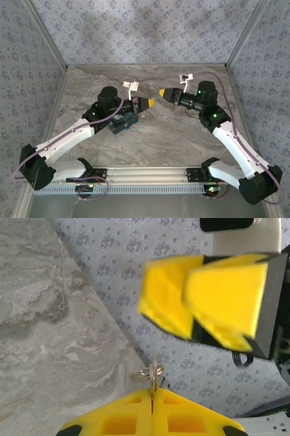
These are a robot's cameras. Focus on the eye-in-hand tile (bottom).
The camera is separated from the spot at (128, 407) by 7 cm.
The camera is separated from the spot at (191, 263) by 14 cm.
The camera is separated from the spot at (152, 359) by 78 cm.
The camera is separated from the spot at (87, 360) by 53 cm.
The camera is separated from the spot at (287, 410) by 42 cm.
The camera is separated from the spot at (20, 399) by 37 cm.
